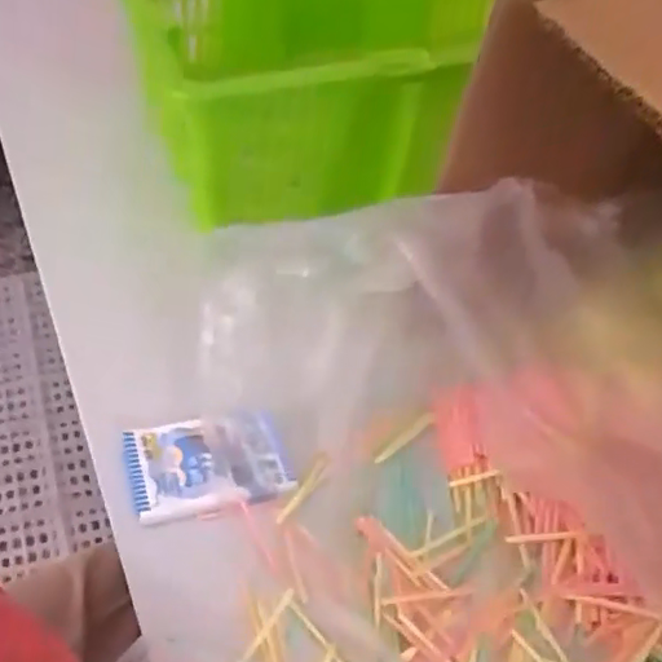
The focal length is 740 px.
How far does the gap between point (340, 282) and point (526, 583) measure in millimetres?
207

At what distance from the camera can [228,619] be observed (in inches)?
15.95

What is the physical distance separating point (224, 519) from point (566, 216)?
262 millimetres

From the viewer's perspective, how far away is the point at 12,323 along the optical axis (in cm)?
97.9

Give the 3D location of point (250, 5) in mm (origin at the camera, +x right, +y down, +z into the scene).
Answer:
(-98, -343, 884)

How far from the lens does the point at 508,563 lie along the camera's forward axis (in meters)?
0.451

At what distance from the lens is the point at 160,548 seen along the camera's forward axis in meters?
0.437

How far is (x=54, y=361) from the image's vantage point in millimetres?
943

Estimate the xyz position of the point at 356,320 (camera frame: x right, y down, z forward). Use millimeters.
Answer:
(12, -2, 463)

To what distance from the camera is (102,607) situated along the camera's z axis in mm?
585

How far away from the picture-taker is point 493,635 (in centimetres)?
41.8

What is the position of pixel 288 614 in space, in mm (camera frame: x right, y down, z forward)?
(-24, 164, 405)

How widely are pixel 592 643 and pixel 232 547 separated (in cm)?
21.2

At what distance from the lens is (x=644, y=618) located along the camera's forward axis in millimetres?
429

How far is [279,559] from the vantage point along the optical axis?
42.8cm

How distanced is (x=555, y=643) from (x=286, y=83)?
38.0 centimetres

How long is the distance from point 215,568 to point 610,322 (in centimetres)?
27.4
